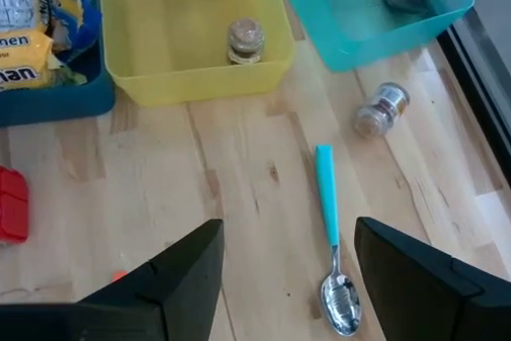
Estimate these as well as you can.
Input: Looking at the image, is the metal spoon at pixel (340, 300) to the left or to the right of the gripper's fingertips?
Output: right
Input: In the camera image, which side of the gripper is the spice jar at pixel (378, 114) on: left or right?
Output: right
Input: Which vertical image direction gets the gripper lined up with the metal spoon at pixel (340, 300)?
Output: down
